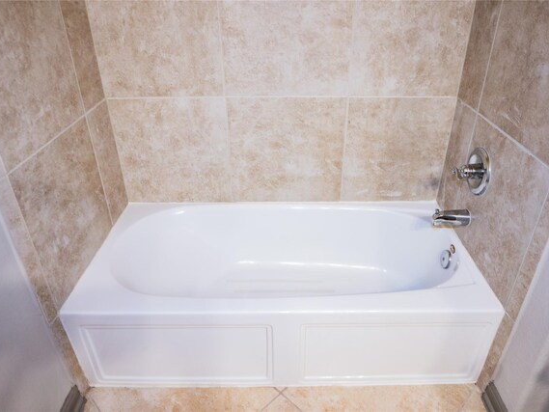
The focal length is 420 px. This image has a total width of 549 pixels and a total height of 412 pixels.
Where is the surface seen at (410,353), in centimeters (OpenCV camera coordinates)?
(47, 51, 144)

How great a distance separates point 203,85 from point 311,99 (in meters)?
0.43

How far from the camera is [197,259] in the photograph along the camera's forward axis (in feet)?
6.35

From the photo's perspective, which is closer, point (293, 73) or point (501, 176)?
point (501, 176)

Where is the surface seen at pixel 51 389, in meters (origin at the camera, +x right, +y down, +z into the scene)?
(-0.69, 0.57, 1.33)

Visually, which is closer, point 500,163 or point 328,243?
point 500,163

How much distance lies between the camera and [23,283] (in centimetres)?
120

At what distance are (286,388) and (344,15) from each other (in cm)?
137

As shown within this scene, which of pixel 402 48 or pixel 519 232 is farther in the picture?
pixel 402 48

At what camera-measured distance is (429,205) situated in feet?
6.23

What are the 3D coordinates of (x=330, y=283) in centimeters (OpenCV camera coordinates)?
(26, 35, 192)

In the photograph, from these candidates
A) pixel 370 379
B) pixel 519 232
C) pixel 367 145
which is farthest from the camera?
pixel 367 145

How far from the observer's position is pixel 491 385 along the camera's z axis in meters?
1.42

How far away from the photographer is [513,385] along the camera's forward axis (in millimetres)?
1295

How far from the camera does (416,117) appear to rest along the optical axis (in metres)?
1.72

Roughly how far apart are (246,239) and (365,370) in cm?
79

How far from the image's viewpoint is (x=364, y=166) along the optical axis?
1835 millimetres

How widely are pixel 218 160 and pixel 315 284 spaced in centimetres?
70

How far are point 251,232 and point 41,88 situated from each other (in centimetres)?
102

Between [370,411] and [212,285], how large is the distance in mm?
841

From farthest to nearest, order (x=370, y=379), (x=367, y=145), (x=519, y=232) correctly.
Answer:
(x=367, y=145) > (x=370, y=379) > (x=519, y=232)

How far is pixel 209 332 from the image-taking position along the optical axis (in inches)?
54.7

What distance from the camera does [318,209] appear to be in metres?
1.91
